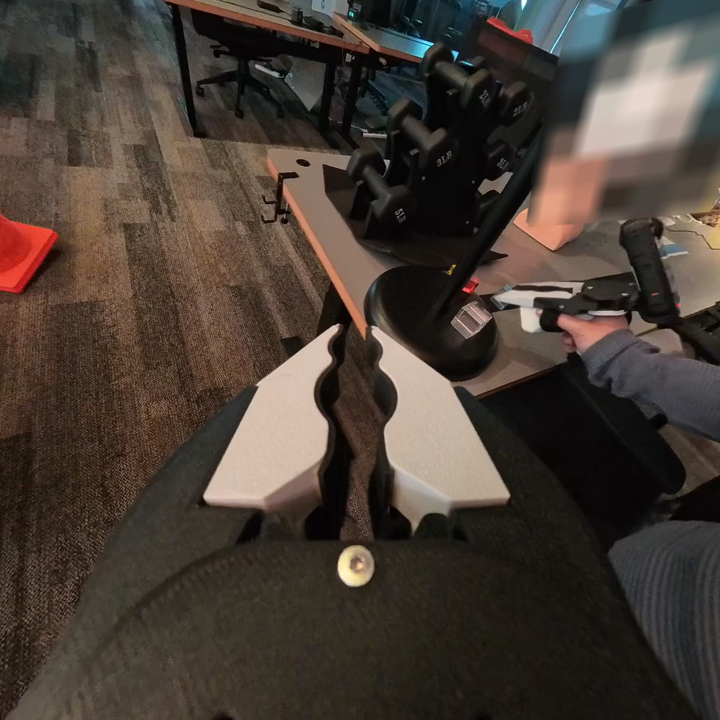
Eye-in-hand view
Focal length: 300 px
I'd like the distance from the camera to the spot at pixel x=243, y=34. (Unit: metres) Answer in JSON. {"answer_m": 1.87}
Next: the spot at pixel x=339, y=74 or the spot at pixel x=534, y=0, which is closer to the camera? Answer in JSON. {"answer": "spot at pixel x=339, y=74"}
Which is at less depth: the spot at pixel x=355, y=308 or the spot at pixel x=529, y=136? Answer in JSON. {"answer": "spot at pixel x=355, y=308"}
What's the camera's distance to the spot at pixel x=319, y=104, in metres? Answer in JSON. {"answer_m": 2.78}
